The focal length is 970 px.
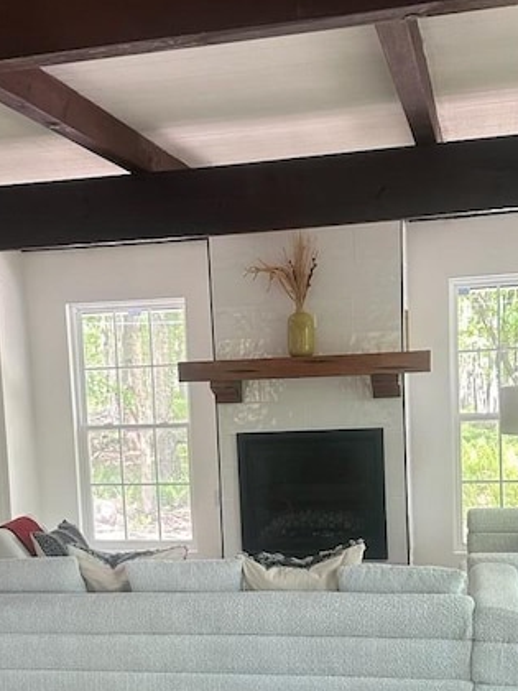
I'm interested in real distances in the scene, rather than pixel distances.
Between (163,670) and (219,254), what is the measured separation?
3.68 metres

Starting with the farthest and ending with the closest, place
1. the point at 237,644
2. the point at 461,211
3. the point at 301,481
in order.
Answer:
the point at 301,481 > the point at 461,211 > the point at 237,644

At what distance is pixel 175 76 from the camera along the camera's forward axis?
3.51 m

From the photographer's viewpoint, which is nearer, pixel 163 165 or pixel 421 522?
pixel 163 165

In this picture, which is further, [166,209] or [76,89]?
[166,209]

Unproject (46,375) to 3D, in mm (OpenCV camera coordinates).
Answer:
(-1631, 240, 7483)

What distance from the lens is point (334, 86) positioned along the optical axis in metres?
3.78

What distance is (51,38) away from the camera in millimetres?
2213

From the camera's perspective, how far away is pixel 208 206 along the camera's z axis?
4548 millimetres

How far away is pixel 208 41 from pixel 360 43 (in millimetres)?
1194

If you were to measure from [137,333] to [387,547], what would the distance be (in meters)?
2.50

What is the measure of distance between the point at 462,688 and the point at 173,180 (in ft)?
8.49

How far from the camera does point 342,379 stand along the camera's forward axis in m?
6.48

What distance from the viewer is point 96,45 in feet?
7.26

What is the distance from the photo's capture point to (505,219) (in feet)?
22.3

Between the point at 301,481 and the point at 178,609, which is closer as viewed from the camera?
the point at 178,609

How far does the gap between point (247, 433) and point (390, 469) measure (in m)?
1.00

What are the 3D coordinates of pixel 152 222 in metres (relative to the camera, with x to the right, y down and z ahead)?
(-0.50, -0.56, 4.62)

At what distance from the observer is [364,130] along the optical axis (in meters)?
4.56

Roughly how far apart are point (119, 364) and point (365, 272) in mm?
2132

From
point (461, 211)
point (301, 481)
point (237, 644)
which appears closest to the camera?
point (237, 644)

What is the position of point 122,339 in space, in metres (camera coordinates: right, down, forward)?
(-1.04, -0.03, 7.48)

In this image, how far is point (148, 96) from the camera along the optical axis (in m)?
3.74
